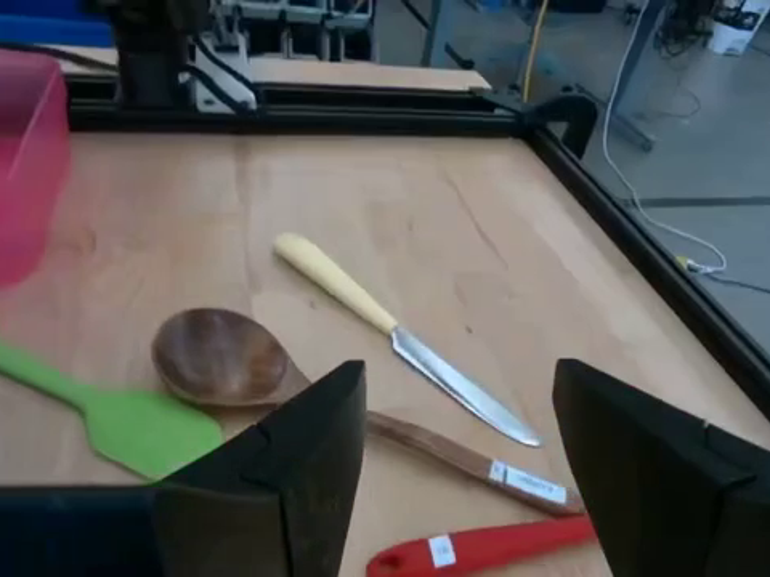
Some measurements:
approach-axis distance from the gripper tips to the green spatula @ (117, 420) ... 114 millimeters
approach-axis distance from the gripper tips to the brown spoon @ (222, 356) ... 146 millimeters
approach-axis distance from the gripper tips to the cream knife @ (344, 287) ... 218 millimeters
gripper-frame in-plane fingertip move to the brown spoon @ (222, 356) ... left by 108 millimeters; down by 71 millimeters
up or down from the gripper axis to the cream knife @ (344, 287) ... down
